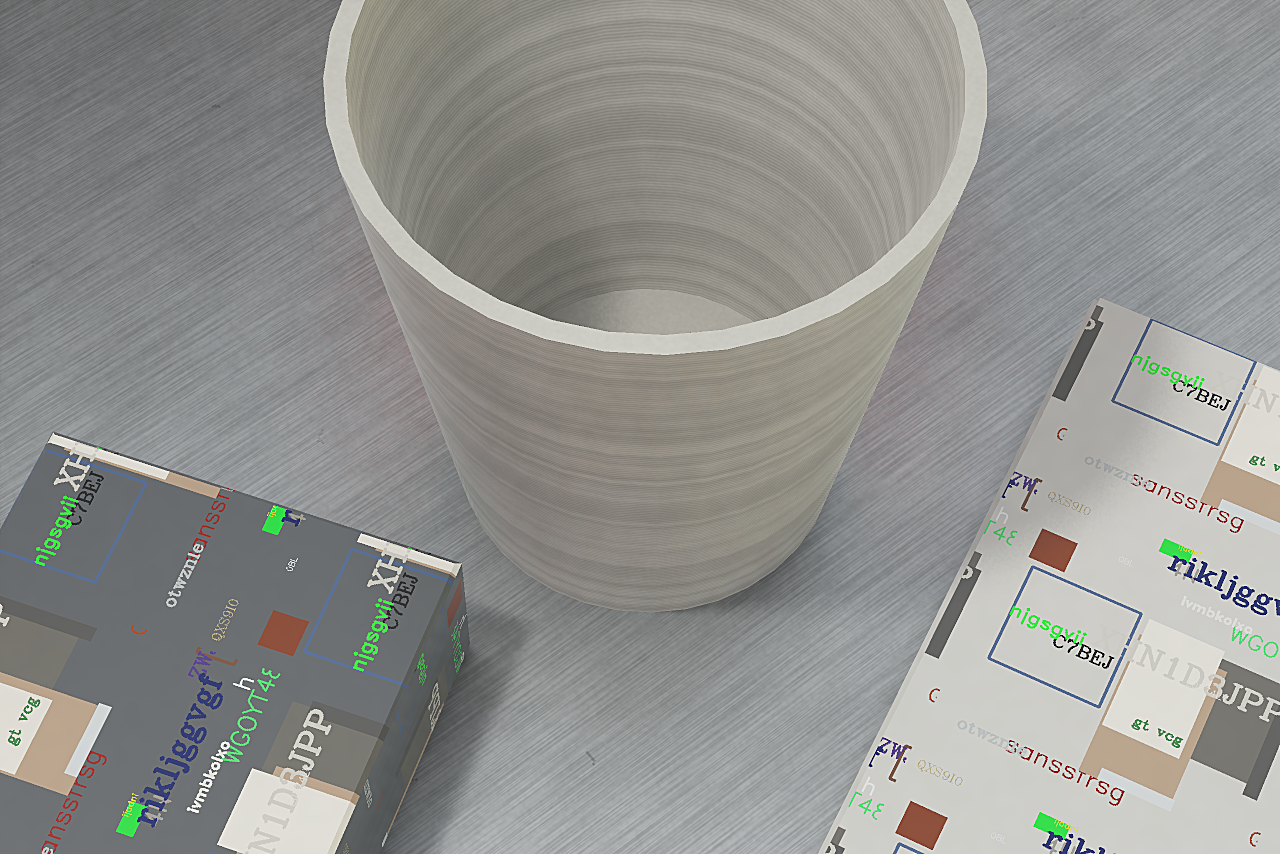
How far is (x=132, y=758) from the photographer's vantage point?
1.275 feet

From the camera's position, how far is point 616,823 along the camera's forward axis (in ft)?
1.363

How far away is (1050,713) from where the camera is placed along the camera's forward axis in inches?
16.22

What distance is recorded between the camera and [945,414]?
1.488ft

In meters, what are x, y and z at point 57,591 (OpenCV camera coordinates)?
(-0.087, 0.025, 0.402)

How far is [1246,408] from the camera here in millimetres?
440

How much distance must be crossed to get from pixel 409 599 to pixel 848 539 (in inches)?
3.12

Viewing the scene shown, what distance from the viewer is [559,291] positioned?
1.494ft

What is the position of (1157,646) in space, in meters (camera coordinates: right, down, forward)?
(0.080, 0.034, 0.418)

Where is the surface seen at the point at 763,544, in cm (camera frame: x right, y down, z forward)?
(1.9, 1.8, 41.9)

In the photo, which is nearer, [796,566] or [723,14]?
[723,14]

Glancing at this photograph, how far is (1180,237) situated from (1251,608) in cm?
8.0

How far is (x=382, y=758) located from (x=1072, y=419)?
0.127 metres

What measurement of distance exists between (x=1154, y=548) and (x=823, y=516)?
5.4 cm

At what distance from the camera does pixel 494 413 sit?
14.79 inches

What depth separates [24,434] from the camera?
1.475 feet

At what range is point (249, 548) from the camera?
0.406 meters

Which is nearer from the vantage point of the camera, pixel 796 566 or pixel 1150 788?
pixel 1150 788

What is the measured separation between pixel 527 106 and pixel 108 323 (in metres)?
0.091

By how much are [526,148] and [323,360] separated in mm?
58
